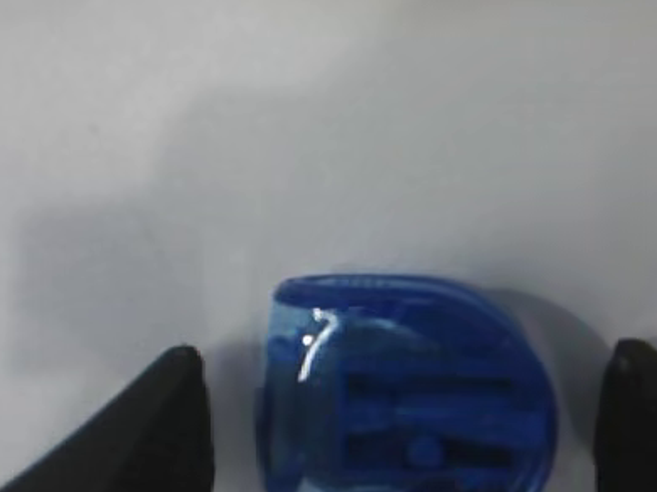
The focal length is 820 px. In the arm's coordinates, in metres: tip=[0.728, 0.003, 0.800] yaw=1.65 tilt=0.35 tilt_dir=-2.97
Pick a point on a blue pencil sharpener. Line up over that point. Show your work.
Blue pencil sharpener: pixel (408, 437)
Where the gripper would land: (398, 366)
Offset right in the image: about 0.002 m
Offset up in the image: about -0.006 m
Image right, in the arm's axes = (cos(yaw), sin(yaw)) = (cos(1.65), sin(1.65)) = (-0.079, 0.997)
Image up, in the arm's axes = (-sin(yaw), cos(yaw)) = (-0.997, -0.079)
Move = offset right * image right + offset up * image up = 0.002 * (-0.079, 0.997) + (-0.006) * (-0.997, -0.079) = (0.006, 0.002) m
Target = tip + move = (0.728, 0.003) + (0.006, 0.002) = (0.734, 0.005) m
Length of the move = sqrt(0.006^2 + 0.002^2) = 0.006 m
Lined up before the move (within 0.02 m)? 0.006 < 0.02, so yes
